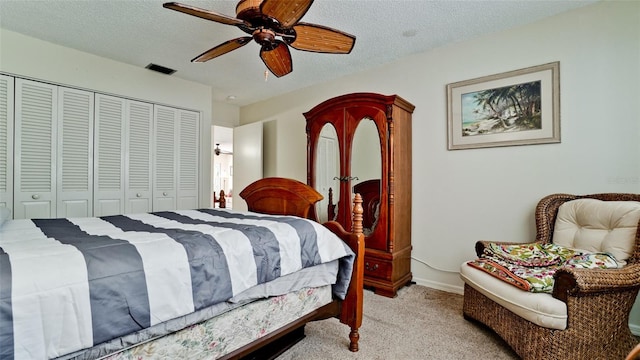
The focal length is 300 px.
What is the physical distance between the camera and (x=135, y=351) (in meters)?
1.03

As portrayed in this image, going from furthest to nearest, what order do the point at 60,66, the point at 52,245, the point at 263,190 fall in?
1. the point at 60,66
2. the point at 263,190
3. the point at 52,245

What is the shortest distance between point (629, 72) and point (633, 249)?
1284mm

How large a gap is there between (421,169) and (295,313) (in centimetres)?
206

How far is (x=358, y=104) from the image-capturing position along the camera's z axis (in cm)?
296

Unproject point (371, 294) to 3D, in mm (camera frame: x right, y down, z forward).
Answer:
(478, 1064, 2803)

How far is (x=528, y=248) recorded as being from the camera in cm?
207

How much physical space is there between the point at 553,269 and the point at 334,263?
131 cm

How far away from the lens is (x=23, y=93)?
288cm

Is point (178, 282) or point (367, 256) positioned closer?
point (178, 282)

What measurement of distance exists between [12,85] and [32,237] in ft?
8.23

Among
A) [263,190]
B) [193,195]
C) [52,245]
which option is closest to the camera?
[52,245]

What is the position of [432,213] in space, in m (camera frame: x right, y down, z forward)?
(1.13, 0.34, 3.02)

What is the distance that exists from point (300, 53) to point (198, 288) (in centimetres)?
264

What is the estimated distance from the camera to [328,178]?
326 cm

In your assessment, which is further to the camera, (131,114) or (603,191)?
(131,114)

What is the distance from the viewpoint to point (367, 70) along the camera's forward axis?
3.54 metres

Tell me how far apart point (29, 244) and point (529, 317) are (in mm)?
2301

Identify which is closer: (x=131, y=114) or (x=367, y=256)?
(x=367, y=256)

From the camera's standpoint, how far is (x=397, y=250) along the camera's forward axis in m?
2.84

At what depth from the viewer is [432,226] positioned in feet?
9.89

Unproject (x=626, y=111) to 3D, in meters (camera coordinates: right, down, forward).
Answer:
(2.16, -0.48, 2.13)

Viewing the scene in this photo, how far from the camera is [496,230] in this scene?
2654 millimetres
